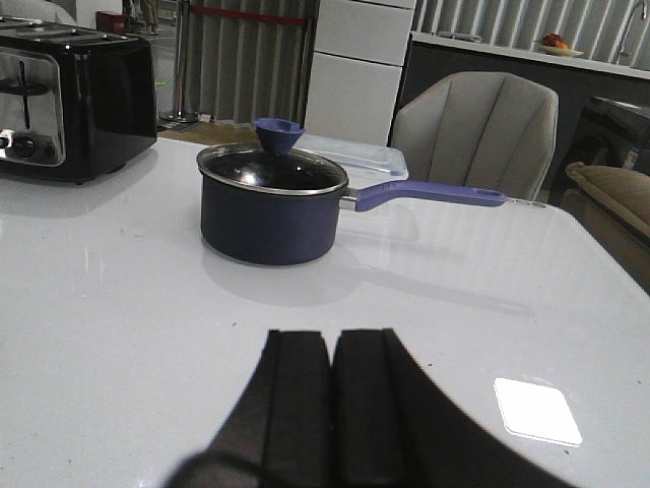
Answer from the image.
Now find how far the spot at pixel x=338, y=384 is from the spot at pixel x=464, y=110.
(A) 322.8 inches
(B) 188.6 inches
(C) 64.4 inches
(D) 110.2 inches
(C) 64.4 inches
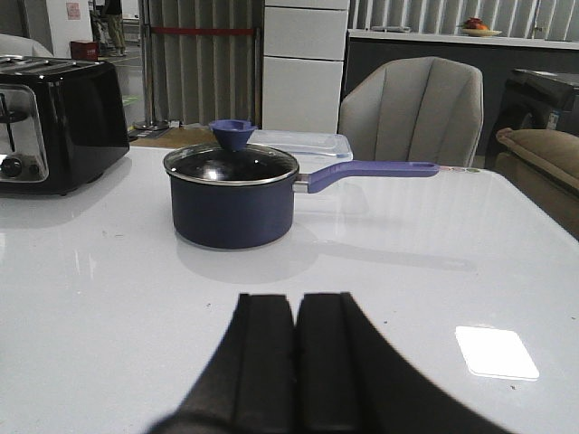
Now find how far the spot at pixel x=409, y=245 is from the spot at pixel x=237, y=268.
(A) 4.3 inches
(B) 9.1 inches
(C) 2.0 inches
(B) 9.1 inches
